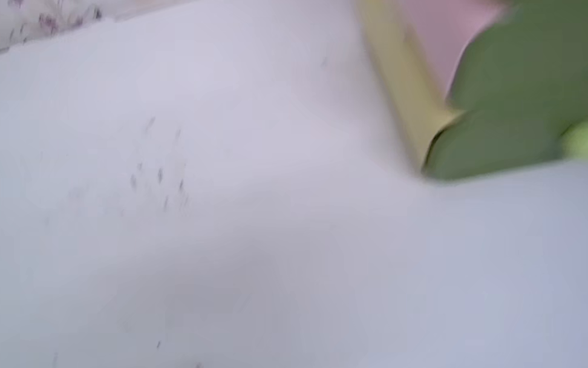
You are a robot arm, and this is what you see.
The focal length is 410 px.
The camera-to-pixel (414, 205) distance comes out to 33 centimeters.
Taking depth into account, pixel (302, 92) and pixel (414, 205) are 15 centimeters apart.
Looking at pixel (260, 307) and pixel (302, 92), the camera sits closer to pixel (260, 307).
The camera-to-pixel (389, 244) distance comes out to 32 centimeters.
